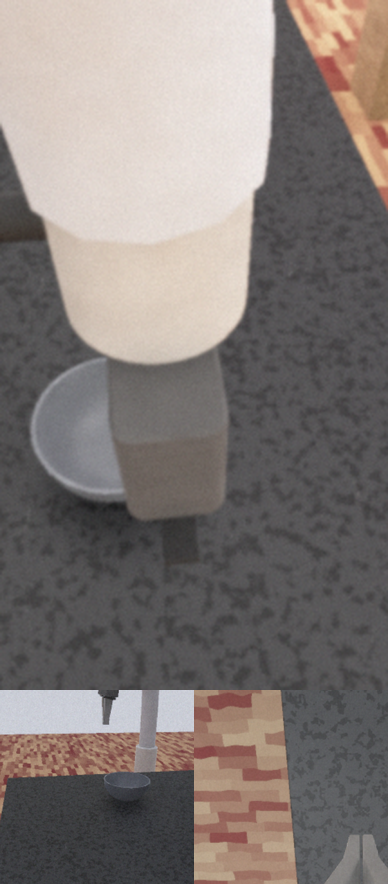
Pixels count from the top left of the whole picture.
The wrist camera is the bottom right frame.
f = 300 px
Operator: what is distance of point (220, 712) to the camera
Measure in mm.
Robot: 1144 mm
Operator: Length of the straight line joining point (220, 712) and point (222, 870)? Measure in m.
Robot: 0.671 m
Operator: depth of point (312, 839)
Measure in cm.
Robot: 34.5 cm
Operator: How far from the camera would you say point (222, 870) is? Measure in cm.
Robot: 138.4 cm
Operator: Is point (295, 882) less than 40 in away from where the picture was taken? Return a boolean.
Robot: False
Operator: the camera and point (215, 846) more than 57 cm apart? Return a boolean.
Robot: True
